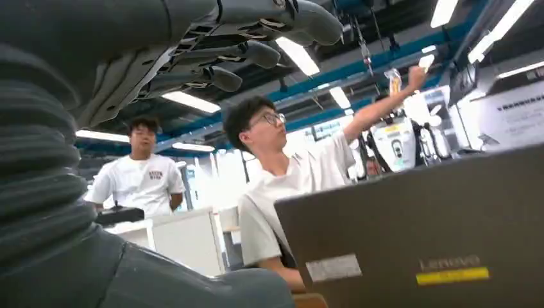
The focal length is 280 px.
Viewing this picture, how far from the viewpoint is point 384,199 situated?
30.1cm

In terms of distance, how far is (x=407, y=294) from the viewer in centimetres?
31.5

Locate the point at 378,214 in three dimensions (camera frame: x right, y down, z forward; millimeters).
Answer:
(111, 62, 305)

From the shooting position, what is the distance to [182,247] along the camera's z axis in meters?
0.575

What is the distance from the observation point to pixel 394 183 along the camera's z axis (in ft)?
0.972

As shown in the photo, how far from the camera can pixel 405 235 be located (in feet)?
0.995

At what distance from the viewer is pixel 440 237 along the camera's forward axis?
0.296 meters

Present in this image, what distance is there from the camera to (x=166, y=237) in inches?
21.76

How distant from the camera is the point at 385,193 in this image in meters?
0.300

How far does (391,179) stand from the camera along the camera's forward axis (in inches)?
11.67
